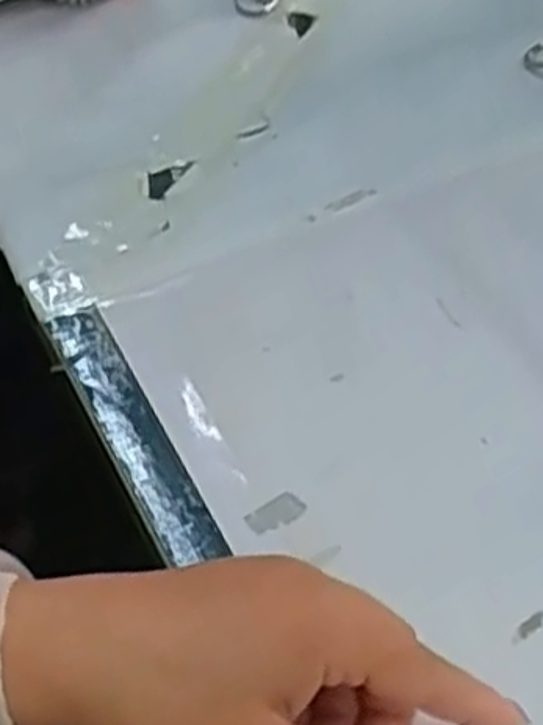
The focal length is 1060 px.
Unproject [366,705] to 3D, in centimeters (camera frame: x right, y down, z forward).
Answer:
(3.1, 11.0, 33.3)

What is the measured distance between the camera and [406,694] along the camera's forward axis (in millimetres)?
304

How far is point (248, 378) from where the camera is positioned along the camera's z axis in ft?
1.509

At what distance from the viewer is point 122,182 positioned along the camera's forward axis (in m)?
0.558

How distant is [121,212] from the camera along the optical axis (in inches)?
21.38

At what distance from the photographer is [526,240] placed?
534mm

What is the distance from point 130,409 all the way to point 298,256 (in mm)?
119

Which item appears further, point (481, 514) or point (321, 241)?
point (321, 241)

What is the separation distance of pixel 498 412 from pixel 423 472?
47mm

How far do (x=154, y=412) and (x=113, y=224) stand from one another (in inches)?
4.99

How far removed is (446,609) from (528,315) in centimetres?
16.8

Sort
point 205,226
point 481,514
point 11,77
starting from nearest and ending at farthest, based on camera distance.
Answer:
1. point 481,514
2. point 205,226
3. point 11,77

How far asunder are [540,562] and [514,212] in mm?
213

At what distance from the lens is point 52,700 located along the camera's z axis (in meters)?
0.276

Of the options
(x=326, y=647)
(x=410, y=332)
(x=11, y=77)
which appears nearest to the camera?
(x=326, y=647)

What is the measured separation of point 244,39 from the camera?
2.141ft

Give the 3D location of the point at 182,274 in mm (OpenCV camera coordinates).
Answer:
(-42, -41, 508)

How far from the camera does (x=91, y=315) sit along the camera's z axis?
1.606 feet

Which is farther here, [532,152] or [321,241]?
[532,152]

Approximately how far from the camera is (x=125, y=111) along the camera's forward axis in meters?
0.594

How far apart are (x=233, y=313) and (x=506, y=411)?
12.7 centimetres

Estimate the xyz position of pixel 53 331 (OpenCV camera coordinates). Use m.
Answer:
(-0.099, -0.014, 0.482)

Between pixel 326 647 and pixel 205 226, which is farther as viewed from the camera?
pixel 205 226
